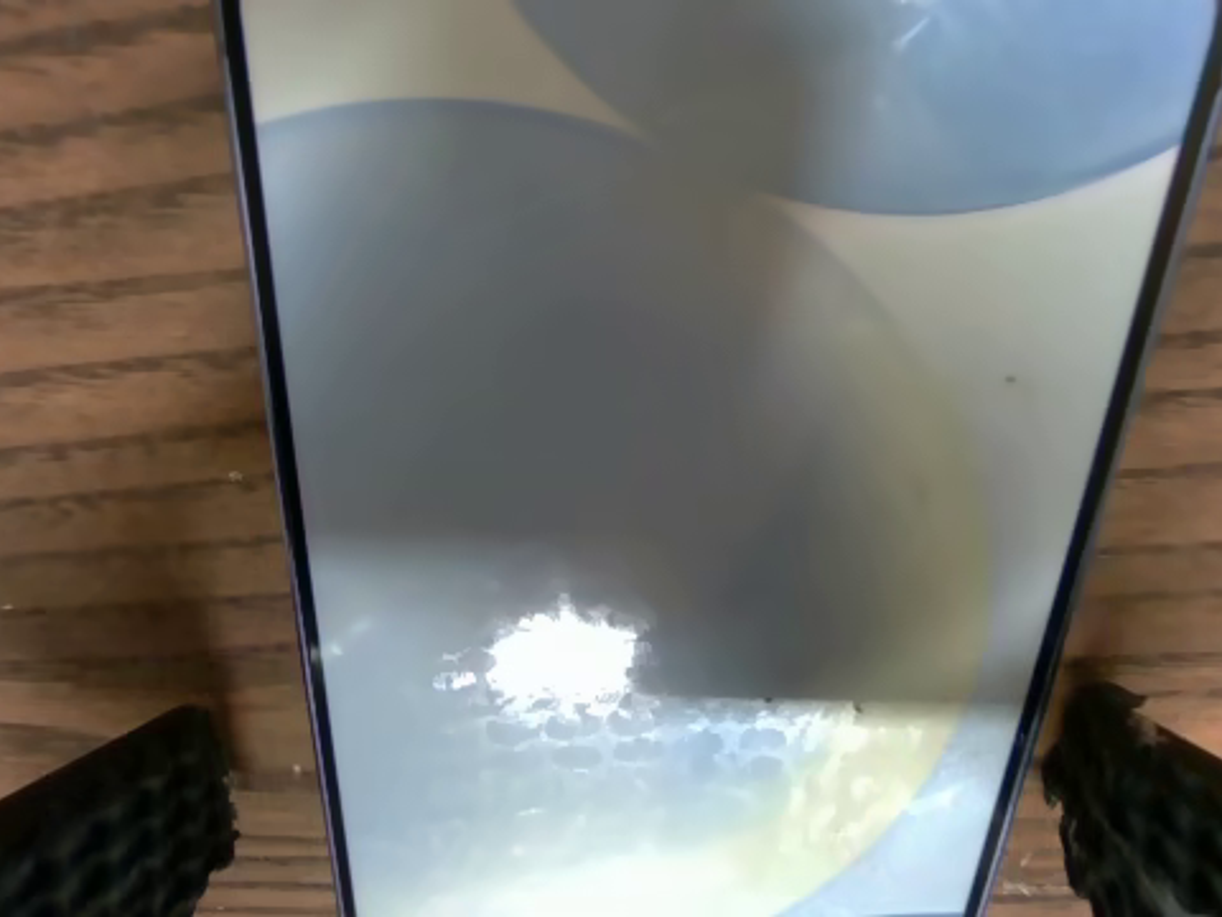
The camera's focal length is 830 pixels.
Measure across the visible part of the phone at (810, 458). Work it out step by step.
True span ≈ 8.0 cm
Edge pixels: (276, 458), (1113, 458)
Span in the image = 1113 − 276 = 837 px
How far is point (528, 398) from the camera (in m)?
0.073
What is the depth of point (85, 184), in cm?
7.4
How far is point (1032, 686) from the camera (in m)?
0.086
